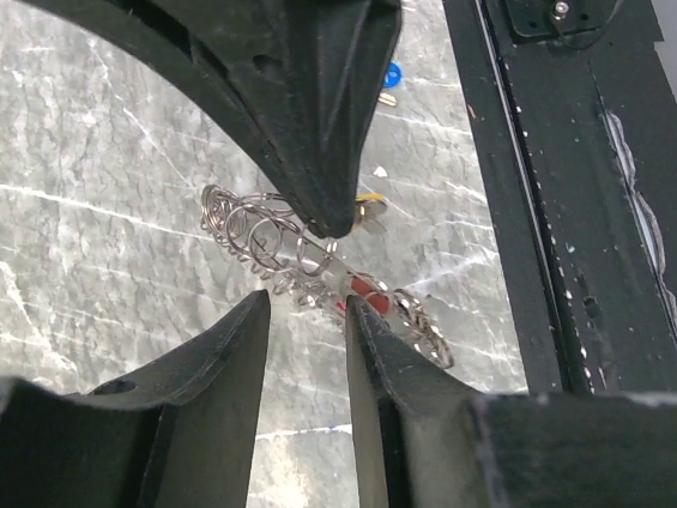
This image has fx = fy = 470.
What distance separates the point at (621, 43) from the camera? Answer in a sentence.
Measured from the camera, the point at (621, 43) is 0.361 metres away.

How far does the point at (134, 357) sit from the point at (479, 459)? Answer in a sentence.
Measured point to point, the point at (479, 459) and the point at (134, 357) are 0.323 metres apart.

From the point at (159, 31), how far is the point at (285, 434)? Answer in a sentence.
As the crow flies, the point at (159, 31) to the point at (285, 434) is 0.261 metres.

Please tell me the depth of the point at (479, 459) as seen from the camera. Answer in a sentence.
From where the picture was taken, the point at (479, 459) is about 0.037 metres away.

